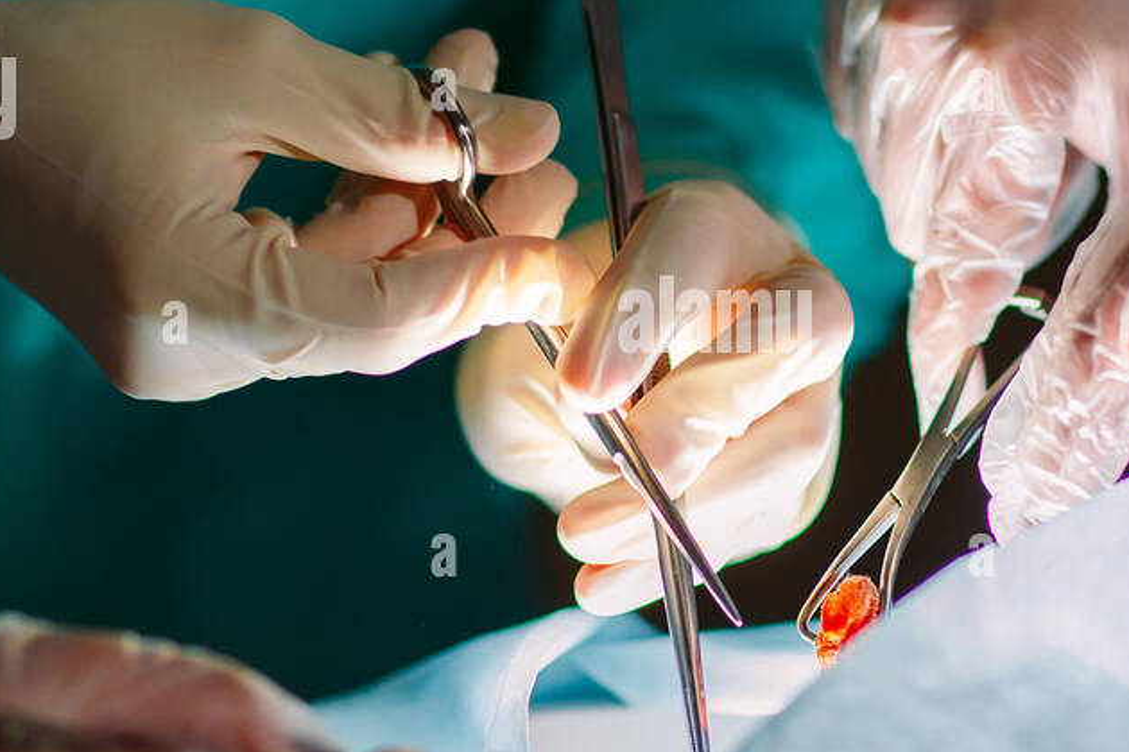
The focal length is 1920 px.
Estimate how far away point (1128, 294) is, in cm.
54.3
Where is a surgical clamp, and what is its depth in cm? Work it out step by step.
Pixel: (918, 475)
Endpoints: (810, 638), (1040, 289)
Apparent size = √((1040 − 810)² + (638 − 289)²) = 418 px
Physical size ≈ 13.0 cm
Distance = focal length × physical size / apparent size = 1920 × 13.0 / 418 = 59.7 cm
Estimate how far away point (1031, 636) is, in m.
0.520
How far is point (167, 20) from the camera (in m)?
0.551
